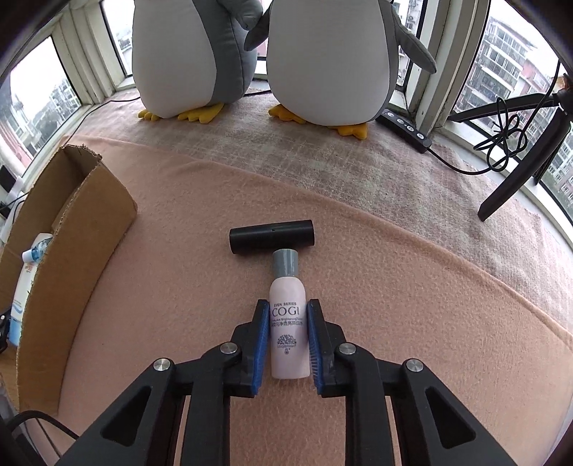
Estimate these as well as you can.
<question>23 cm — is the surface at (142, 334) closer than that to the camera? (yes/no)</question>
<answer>yes</answer>
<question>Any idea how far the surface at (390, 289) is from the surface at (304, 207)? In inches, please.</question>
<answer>They're about 3.2 in apart.</answer>
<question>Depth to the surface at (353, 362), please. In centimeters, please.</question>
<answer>Maybe 7.0 cm.</answer>
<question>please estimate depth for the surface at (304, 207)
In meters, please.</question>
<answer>Roughly 0.156 m.</answer>
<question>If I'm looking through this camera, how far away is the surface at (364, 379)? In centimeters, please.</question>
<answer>6.1 cm or so.</answer>
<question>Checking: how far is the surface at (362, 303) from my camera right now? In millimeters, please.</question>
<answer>About 127 mm.</answer>
